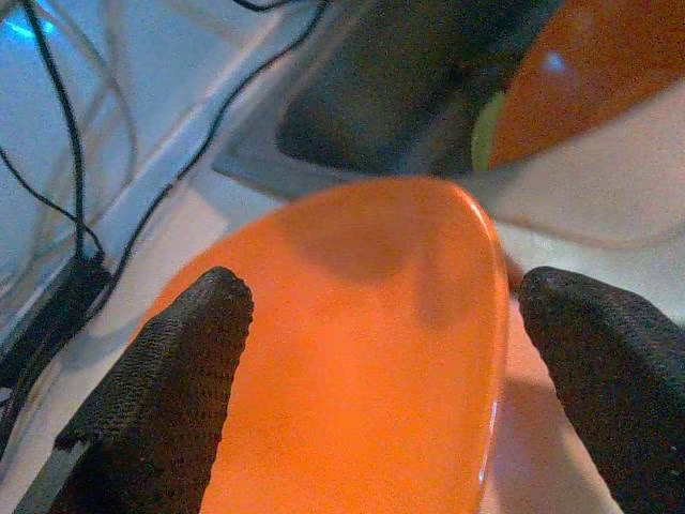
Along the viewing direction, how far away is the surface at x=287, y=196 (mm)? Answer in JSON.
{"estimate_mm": 290}
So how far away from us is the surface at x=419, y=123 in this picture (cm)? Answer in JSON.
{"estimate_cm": 49.7}
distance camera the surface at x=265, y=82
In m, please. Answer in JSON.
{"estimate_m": 0.473}
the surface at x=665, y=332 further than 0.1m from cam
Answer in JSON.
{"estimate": false}
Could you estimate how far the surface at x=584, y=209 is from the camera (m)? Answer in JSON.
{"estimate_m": 0.131}
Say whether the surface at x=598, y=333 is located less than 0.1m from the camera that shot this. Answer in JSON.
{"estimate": true}
